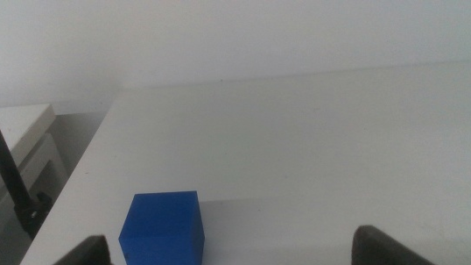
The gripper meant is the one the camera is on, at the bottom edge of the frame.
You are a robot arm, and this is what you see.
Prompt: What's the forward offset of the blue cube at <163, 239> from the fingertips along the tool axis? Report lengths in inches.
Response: 4.6 inches in the pointing direction.

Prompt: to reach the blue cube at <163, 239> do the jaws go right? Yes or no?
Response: No.

